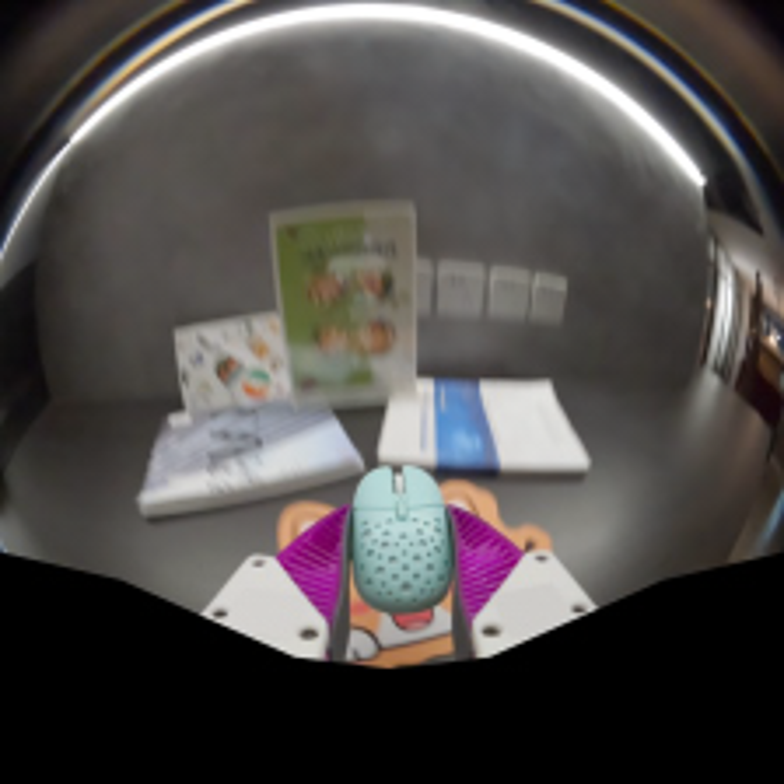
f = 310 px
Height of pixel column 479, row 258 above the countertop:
25 cm
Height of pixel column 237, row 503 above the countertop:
0 cm
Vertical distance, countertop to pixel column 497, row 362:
4 cm
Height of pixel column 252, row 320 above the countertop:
15 cm
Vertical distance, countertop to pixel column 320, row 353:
10 cm
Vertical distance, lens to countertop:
26 cm
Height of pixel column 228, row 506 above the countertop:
0 cm
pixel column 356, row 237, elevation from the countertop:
28 cm
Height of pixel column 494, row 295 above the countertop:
18 cm
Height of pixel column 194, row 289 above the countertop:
21 cm
